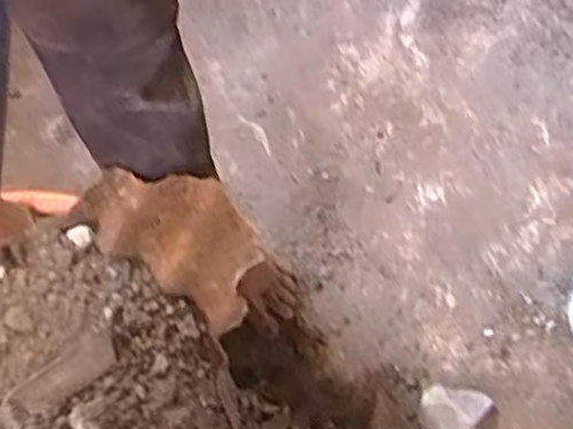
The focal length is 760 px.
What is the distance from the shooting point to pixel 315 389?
955mm

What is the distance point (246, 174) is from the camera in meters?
1.088

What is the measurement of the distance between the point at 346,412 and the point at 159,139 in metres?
0.407

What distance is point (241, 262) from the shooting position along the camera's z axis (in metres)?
0.861

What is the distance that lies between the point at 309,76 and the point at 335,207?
22.3 centimetres

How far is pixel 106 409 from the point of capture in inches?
31.28

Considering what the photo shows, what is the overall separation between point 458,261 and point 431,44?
0.359 metres

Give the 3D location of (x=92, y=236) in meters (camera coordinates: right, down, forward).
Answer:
(-0.224, 0.026, 0.881)

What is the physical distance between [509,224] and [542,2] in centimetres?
37.8

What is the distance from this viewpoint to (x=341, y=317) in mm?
1002

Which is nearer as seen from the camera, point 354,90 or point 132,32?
point 132,32

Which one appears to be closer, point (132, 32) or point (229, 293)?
point (132, 32)

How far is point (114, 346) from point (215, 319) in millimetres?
123

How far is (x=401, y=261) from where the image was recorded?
1.035m

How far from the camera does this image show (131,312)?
862 mm

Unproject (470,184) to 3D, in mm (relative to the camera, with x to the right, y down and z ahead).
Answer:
(261, -43, 1073)

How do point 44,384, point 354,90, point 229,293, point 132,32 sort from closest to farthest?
point 132,32 < point 44,384 < point 229,293 < point 354,90

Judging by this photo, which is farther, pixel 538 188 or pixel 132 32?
pixel 538 188

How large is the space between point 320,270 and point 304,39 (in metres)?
0.385

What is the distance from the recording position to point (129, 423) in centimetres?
80.0

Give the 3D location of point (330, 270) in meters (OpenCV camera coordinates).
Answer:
(0.060, 0.077, 1.036)

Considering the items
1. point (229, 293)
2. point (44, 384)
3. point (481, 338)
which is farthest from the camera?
point (481, 338)

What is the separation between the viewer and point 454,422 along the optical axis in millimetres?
895
